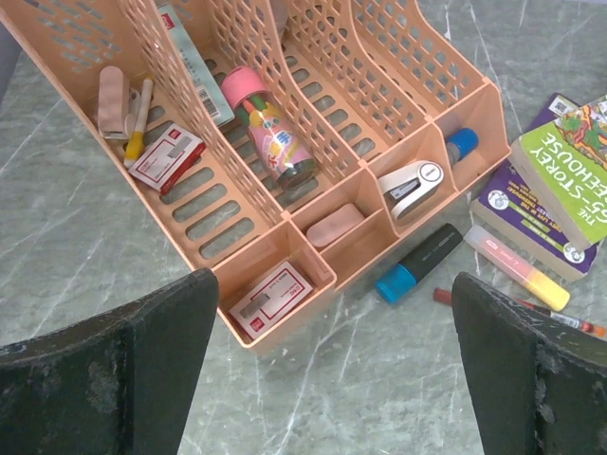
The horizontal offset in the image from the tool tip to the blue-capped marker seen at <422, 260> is 3 inches right.
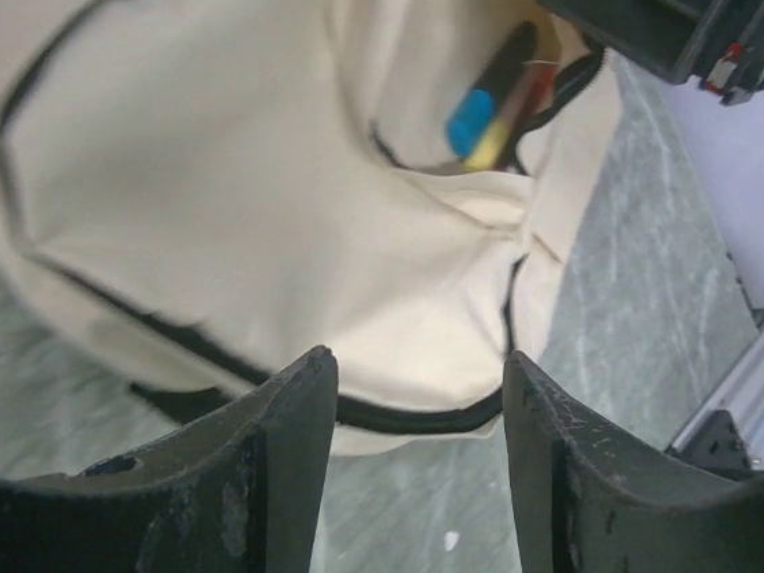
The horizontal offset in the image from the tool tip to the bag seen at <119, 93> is 4 inches left.
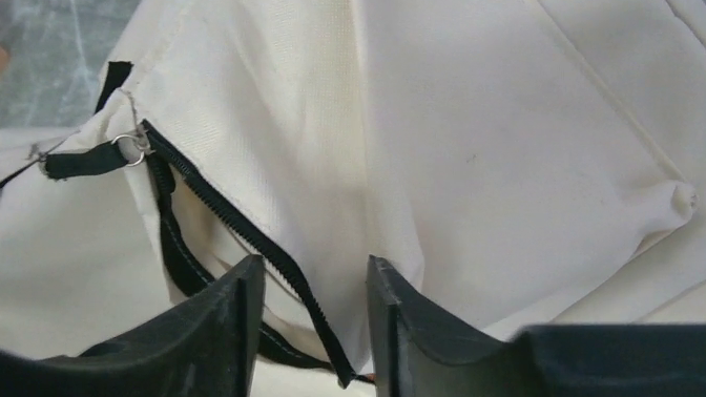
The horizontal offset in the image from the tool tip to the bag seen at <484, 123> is 3 inches right.
